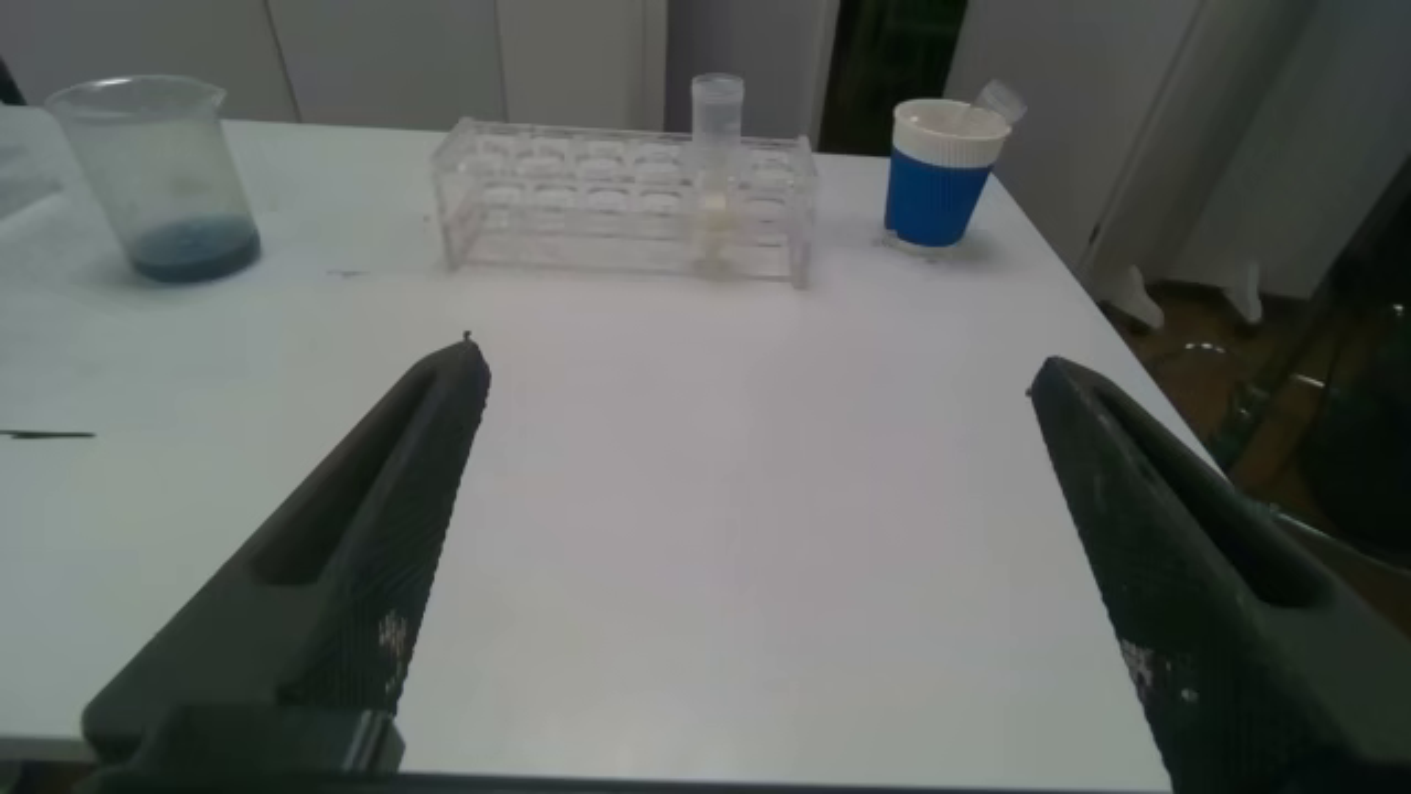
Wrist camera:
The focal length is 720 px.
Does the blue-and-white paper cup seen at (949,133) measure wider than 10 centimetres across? no
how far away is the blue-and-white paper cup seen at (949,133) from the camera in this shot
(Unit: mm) Approximately 499 millimetres.
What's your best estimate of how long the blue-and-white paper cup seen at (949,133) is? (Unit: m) Maybe 0.10 metres.
